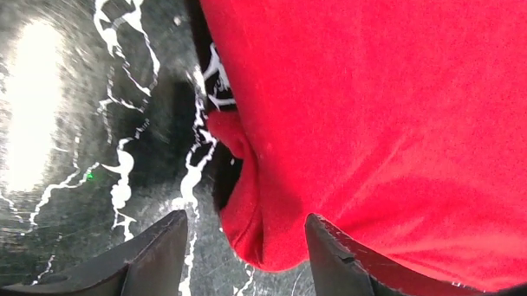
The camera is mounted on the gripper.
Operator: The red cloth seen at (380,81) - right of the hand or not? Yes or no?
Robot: Yes.
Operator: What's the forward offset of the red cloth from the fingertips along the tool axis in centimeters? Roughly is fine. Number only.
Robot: 8
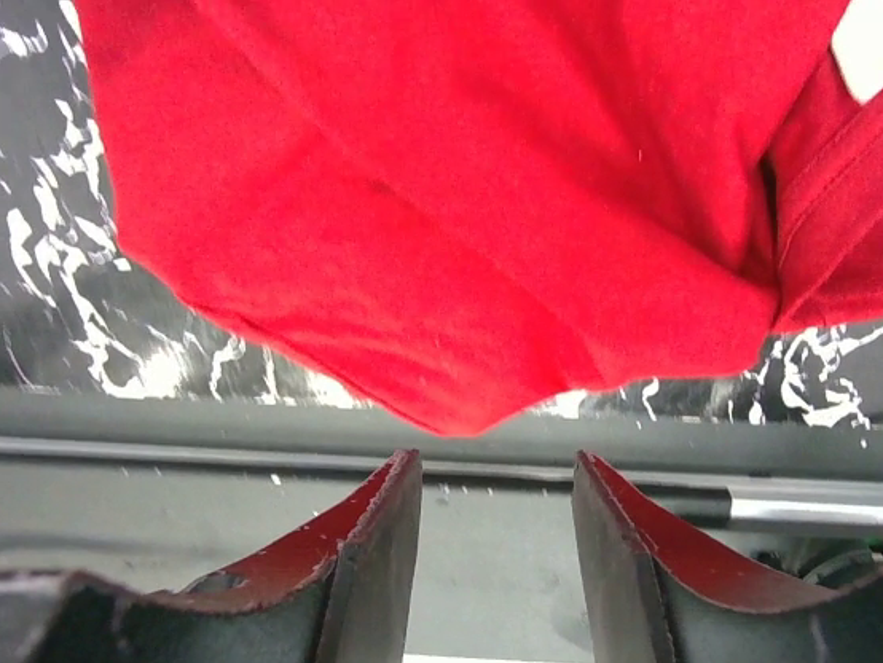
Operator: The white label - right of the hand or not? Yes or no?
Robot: Yes.
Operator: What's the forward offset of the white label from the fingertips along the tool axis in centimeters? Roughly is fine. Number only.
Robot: 11
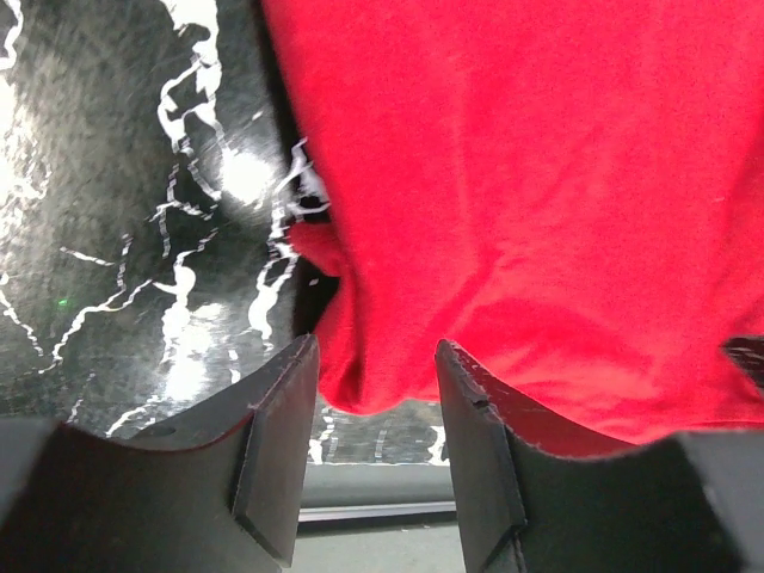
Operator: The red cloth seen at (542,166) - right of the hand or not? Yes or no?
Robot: Yes.
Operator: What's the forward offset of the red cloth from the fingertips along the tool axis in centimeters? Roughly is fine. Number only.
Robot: 12
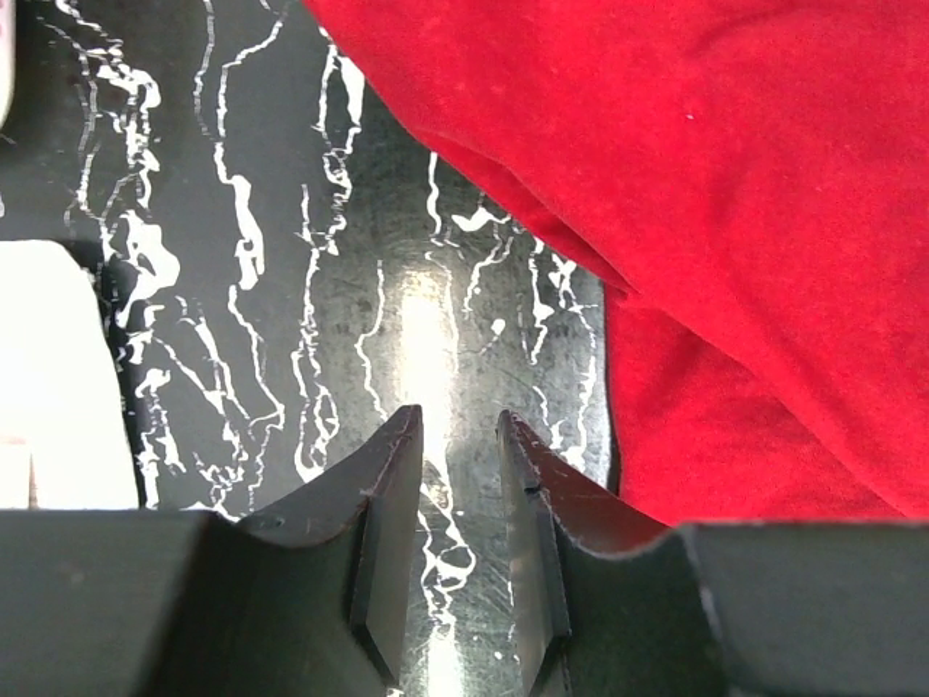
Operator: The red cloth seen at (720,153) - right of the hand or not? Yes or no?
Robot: Yes.
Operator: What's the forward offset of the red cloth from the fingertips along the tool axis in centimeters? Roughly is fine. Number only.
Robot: 10
